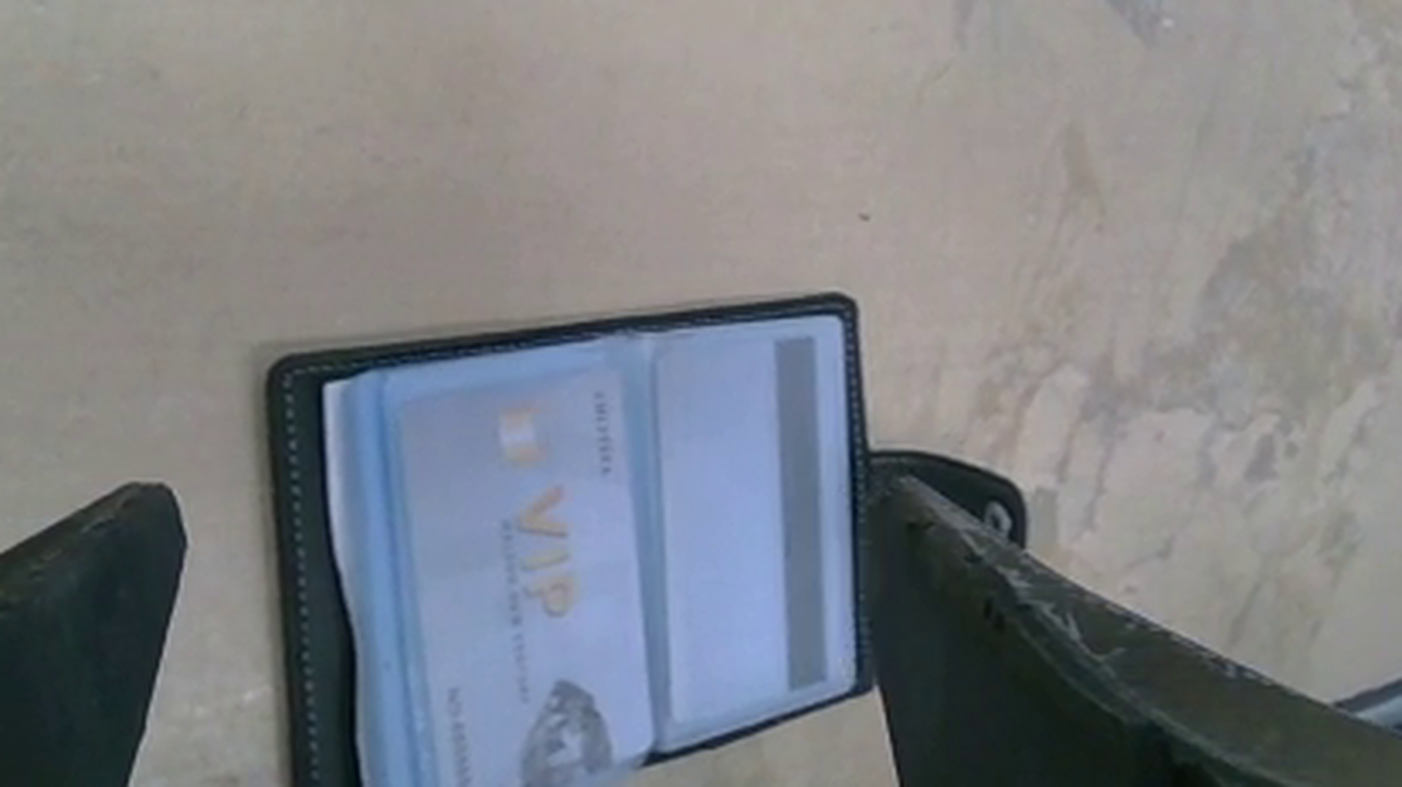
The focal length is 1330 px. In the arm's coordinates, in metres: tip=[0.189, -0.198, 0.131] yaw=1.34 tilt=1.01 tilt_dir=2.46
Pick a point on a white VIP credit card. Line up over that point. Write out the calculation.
White VIP credit card: pixel (517, 473)
Spot straight below the gripper: (175, 441)
Offset right in the picture ~ 0.066 m
Offset up in the picture ~ -0.008 m
Picture right, in the arm's axes = (cos(yaw), sin(yaw)) = (cos(1.34), sin(1.34)) = (0.229, 0.973)
Picture up, in the arm's axes = (-sin(yaw), cos(yaw)) = (-0.973, 0.229)
Move = offset right * picture right + offset up * picture up = 0.066 * (0.229, 0.973) + (-0.008) * (-0.973, 0.229) = (0.023, 0.062) m
New position = tip + move = (0.189, -0.198) + (0.023, 0.062) = (0.212, -0.136) m
Distance to move = sqrt(0.023**2 + 0.062**2) = 0.066 m
Lined up before the move (within 0.02 m)? 0.066 >= 0.02, so no
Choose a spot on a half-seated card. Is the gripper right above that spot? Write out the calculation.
Half-seated card: pixel (568, 547)
Spot straight below the gripper: (175, 441)
Offset right in the picture ~ 0.079 m
Offset up in the picture ~ -0.025 m
Picture right, in the arm's axes = (cos(yaw), sin(yaw)) = (cos(1.34), sin(1.34)) = (0.229, 0.973)
Picture up, in the arm's axes = (-sin(yaw), cos(yaw)) = (-0.973, 0.229)
Move = offset right * picture right + offset up * picture up = 0.079 * (0.229, 0.973) + (-0.025) * (-0.973, 0.229) = (0.042, 0.071) m
New position = tip + move = (0.189, -0.198) + (0.042, 0.071) = (0.231, -0.127) m
Distance to move = sqrt(0.042**2 + 0.071**2) = 0.082 m
Lined up (within 0.02 m)? 0.082 >= 0.02, so no
